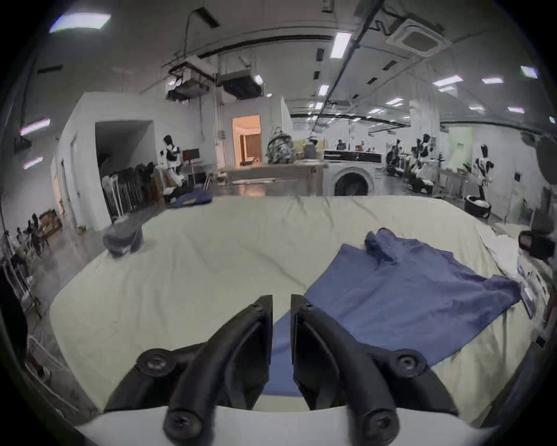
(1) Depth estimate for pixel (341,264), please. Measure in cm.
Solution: approx. 39.9 centimetres
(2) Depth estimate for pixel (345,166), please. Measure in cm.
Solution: approx. 135.8 centimetres
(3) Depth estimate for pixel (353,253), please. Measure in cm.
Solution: approx. 43.2 centimetres
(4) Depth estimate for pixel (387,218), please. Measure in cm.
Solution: approx. 62.0 centimetres
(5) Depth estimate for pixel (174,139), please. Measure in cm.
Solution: approx. 417.9 centimetres
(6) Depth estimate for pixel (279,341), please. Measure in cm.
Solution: approx. 23.1 centimetres
